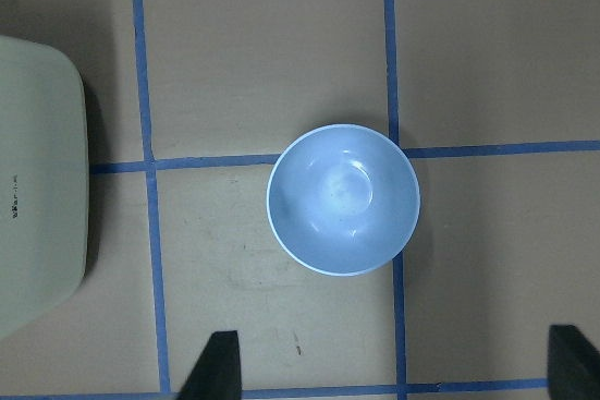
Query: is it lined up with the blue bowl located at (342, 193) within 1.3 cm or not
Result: no
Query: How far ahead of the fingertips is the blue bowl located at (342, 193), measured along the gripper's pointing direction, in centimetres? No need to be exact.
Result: approximately 34 cm
